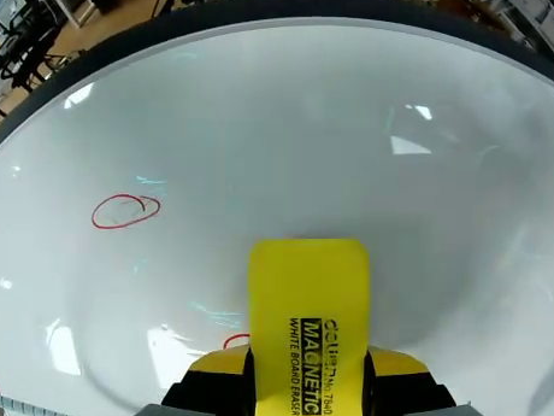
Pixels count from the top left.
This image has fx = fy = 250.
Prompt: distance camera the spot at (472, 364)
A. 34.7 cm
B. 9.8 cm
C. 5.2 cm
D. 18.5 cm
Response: B

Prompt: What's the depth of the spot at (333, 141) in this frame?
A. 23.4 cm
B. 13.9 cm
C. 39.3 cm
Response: B

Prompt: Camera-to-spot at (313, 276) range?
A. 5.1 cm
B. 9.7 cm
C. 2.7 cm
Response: B

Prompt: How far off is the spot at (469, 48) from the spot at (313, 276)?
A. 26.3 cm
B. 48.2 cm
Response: A

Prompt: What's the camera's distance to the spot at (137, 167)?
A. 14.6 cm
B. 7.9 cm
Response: A

